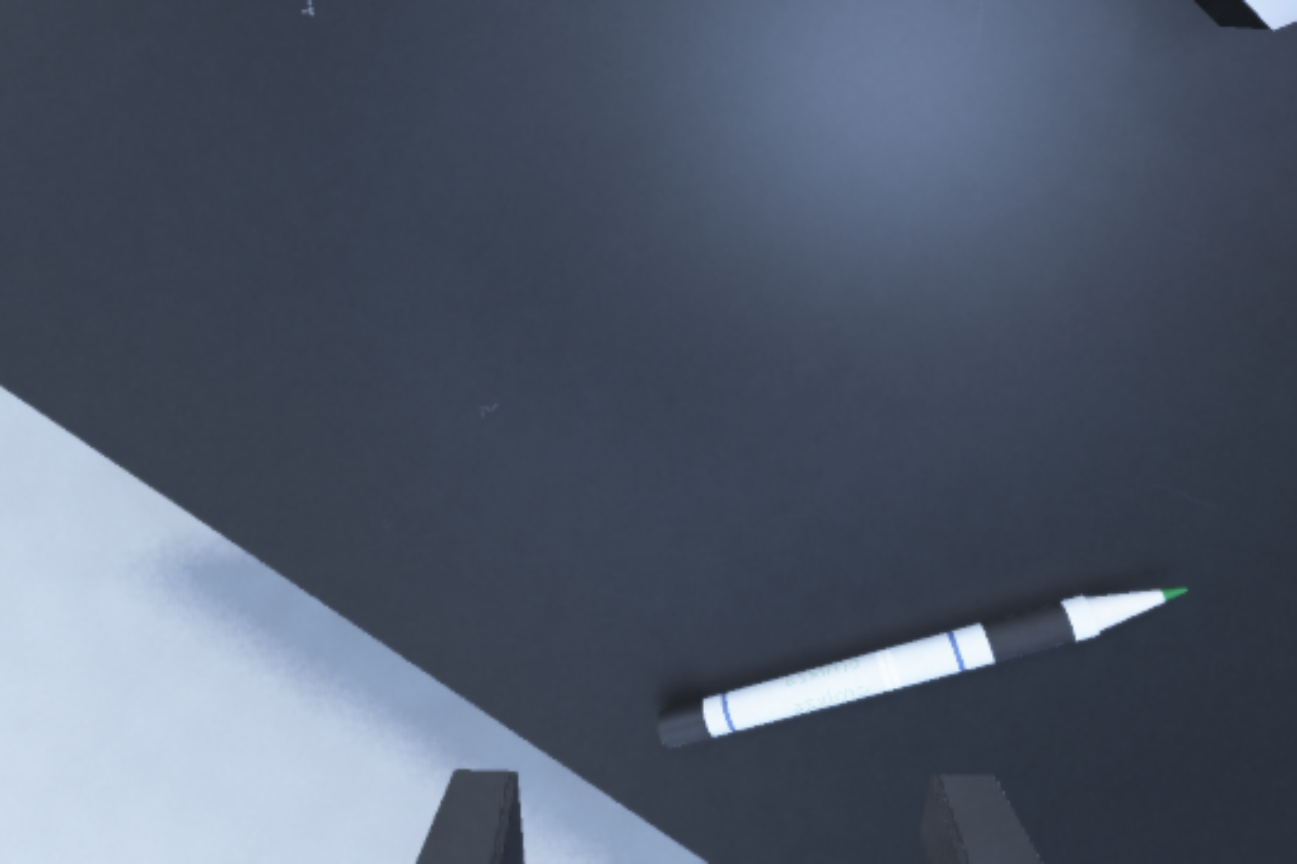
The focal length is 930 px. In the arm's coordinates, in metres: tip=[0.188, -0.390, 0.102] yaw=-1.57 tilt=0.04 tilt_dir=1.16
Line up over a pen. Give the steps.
Pen: pixel (904, 665)
Where the gripper would land: (713, 473)
Offset right in the picture ≈ 0.053 m
Offset up in the picture ≈ -0.052 m
Picture right, in the arm's axes = (cos(yaw), sin(yaw)) = (cos(-1.57), sin(-1.57)) = (0.001, -1.000)
Picture up, in the arm's axes = (-sin(yaw), cos(yaw)) = (1.000, 0.001)
Move = offset right · picture right + offset up · picture up = 0.053 · (0.001, -1.000) + (-0.052) · (1.000, 0.001) = (-0.052, -0.053) m
New position = tip + move = (0.188, -0.390) + (-0.052, -0.053) = (0.136, -0.443) m
Distance to move = √((-0.052)² + (-0.053)²) = 0.074 m
Already lined up (within 0.02 m)? 0.074 ≥ 0.02, so no
